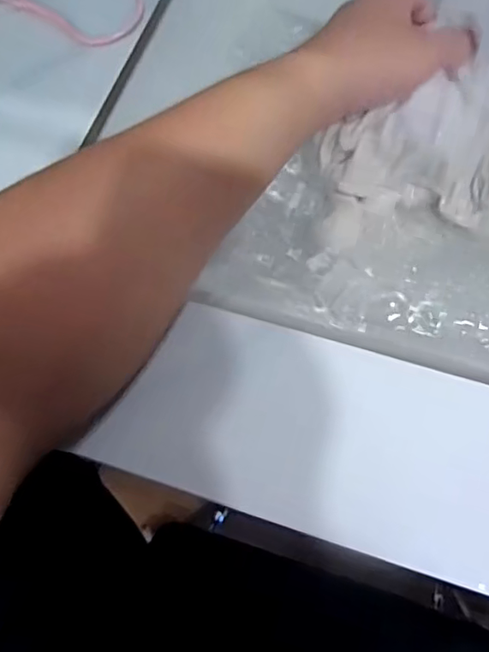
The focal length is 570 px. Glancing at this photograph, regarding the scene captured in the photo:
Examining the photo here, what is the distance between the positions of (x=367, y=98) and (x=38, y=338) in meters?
0.23

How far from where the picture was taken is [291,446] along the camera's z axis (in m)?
0.28

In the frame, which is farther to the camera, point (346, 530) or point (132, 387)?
point (132, 387)

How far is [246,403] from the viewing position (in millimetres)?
291

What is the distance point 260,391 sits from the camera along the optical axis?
0.955 ft

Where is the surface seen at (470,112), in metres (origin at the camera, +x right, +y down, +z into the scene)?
(0.149, -0.141, 0.350)

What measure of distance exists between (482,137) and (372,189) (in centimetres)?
8.5

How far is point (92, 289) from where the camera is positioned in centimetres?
26.6

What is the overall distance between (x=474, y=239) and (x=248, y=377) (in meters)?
0.20

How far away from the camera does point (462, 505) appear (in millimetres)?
267

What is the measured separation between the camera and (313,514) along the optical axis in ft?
0.91

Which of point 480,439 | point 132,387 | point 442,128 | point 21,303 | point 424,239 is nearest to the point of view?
point 21,303

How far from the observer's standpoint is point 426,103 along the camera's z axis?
0.35 metres

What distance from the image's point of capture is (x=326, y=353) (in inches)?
11.38

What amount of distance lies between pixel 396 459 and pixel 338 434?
0.03 m

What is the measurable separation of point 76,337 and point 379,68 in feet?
0.74

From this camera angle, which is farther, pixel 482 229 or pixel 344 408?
pixel 482 229

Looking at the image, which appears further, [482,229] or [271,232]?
[271,232]

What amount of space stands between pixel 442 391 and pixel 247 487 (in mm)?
107

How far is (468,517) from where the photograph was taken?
0.27 meters

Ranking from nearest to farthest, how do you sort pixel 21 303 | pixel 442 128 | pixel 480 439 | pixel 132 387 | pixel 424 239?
pixel 21 303
pixel 480 439
pixel 132 387
pixel 442 128
pixel 424 239

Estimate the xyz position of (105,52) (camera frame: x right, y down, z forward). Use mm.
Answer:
(-91, -180, 372)

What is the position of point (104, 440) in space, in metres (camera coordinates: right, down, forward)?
(-0.068, 0.056, 0.298)
